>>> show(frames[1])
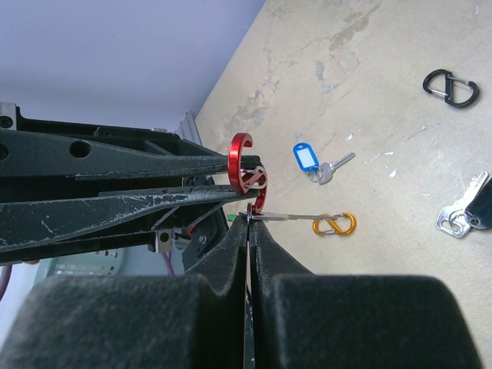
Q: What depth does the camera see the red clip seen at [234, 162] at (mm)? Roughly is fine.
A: 109
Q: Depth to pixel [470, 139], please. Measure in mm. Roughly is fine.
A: 236
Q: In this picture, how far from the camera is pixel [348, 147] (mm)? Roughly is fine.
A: 331
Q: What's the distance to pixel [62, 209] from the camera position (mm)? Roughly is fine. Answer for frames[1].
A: 135
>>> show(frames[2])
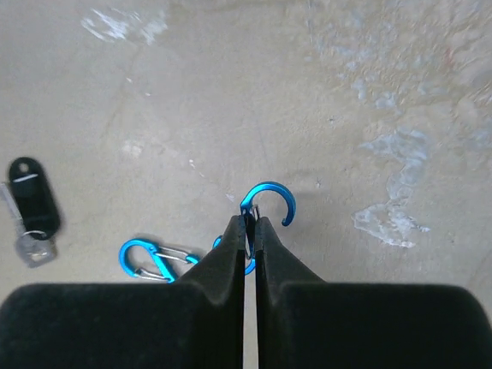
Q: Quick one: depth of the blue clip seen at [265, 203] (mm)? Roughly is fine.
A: 176
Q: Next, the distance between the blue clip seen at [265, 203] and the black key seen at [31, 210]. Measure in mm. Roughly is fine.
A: 135
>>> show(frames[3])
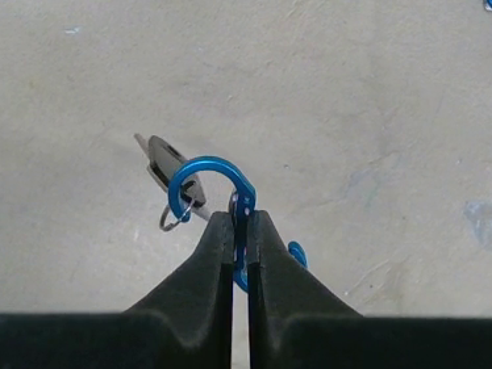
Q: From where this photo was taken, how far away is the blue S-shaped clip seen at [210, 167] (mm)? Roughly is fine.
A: 146
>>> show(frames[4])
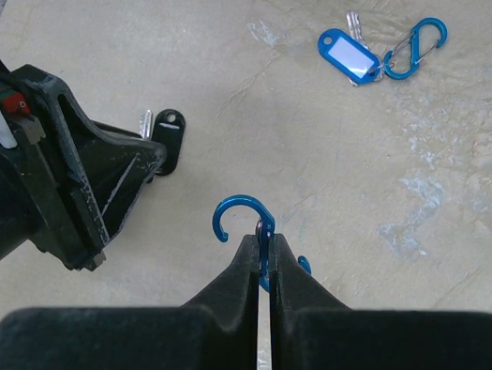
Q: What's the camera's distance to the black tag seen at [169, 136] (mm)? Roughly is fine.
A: 272
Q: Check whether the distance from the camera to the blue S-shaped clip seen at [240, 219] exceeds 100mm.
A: yes
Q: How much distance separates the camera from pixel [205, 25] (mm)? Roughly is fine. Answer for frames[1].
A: 622
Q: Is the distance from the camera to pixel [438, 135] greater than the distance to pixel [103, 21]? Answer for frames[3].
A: yes
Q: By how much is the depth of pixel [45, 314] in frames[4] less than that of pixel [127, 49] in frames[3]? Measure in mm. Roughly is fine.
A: 193
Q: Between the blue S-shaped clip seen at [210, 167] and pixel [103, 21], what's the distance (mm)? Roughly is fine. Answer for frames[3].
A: 116
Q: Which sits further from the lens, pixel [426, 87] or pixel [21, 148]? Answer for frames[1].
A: pixel [426, 87]
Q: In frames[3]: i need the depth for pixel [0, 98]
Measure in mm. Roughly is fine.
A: 227
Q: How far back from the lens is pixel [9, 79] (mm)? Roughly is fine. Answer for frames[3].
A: 225
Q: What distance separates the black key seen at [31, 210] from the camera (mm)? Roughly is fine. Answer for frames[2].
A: 194
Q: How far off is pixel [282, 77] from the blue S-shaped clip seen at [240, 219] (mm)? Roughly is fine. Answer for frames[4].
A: 106
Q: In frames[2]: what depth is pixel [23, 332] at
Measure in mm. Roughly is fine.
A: 32
